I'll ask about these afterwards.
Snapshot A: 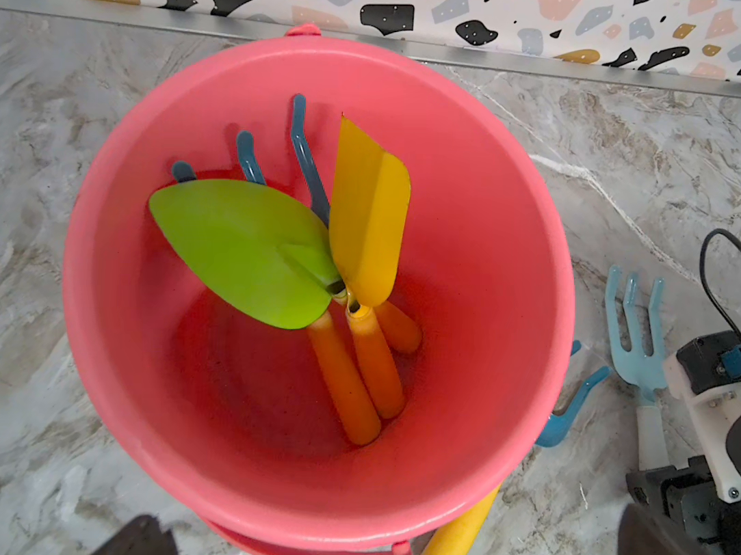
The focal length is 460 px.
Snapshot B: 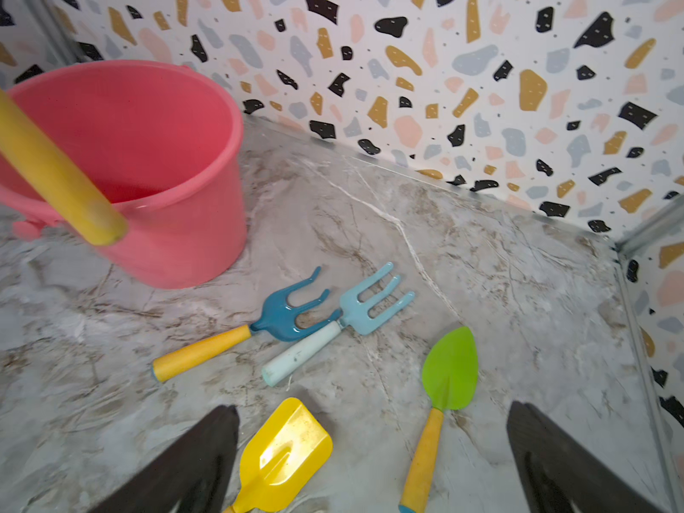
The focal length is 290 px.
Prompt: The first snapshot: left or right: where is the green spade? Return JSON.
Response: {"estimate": "left"}

